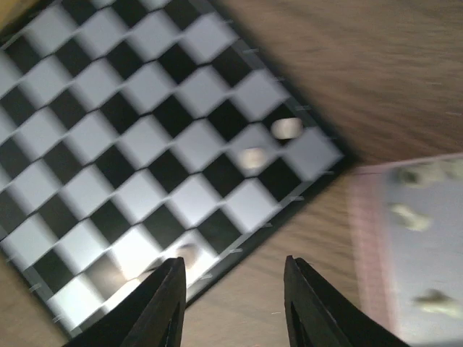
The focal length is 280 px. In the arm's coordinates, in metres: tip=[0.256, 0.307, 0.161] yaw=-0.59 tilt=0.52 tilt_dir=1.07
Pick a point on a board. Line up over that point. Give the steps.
Board: at (135, 101)
Where the gripper would land: (242, 229)
Gap right in the image ~ -0.088 m
Gap up in the image ~ 0.103 m
Image right, in the arm's axes = (cos(yaw), sin(yaw)) = (cos(-0.59), sin(-0.59)) = (0.831, -0.556)
Image up, in the arm's axes = (-sin(yaw), cos(yaw)) = (0.556, 0.831)
Move = gap right * image right + gap up * image up = -0.088 * (0.831, -0.556) + 0.103 * (0.556, 0.831) = (-0.016, 0.135) m
Target = tip + move = (0.256, 0.307) + (-0.016, 0.135) = (0.240, 0.442) m
Length of the move = sqrt((-0.016)**2 + 0.135**2) = 0.136 m
Lined up already (within 0.02 m)? 0.136 >= 0.02, so no
